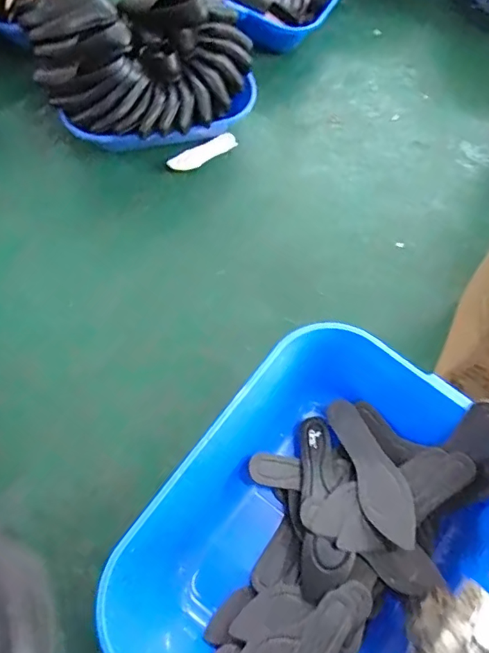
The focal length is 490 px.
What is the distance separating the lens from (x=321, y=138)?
1578mm

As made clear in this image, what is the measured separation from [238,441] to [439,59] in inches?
62.87

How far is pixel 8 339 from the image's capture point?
4.403ft

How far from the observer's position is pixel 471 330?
42.99 inches

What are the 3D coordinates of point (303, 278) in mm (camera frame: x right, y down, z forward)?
(170, -139, 1414)

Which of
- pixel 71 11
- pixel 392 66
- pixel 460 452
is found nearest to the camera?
pixel 460 452

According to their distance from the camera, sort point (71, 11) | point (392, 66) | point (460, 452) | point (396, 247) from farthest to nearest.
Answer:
1. point (392, 66)
2. point (396, 247)
3. point (71, 11)
4. point (460, 452)

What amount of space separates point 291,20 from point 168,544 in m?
1.552

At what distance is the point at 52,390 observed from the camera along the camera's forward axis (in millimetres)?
1285

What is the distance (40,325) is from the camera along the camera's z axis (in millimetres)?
1330

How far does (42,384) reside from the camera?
51.03 inches

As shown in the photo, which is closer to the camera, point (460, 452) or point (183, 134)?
point (460, 452)

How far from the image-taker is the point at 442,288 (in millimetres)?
1353

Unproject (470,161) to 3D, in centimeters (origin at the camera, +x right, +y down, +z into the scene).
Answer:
(71.8, -52.4, 155.2)

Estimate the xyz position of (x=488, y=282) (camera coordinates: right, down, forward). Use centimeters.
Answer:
(53.3, -9.6, 106.7)

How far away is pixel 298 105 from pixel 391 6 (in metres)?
0.587

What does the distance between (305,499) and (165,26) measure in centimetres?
121.0

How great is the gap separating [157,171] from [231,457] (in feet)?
3.259

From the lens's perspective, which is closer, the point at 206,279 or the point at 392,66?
the point at 206,279

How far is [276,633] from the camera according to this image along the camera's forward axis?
2.347ft

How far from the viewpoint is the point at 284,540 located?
0.824 meters

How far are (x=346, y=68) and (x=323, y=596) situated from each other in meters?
1.543

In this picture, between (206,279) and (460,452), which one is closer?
(460,452)
